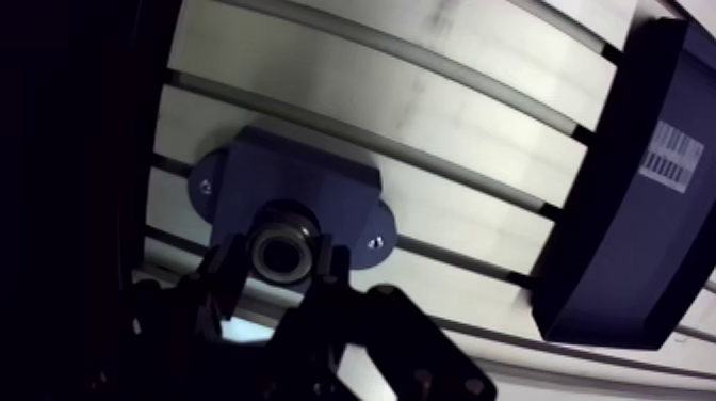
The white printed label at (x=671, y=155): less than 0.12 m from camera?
No.
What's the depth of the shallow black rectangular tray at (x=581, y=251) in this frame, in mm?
Around 211 mm.
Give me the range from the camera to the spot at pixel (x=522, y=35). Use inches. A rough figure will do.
Around 7 in.
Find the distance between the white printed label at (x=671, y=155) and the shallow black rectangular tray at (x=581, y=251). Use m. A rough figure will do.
Around 0.09 m.
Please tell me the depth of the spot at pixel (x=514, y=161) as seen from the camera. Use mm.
Around 210 mm.
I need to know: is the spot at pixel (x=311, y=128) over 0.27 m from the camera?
No.
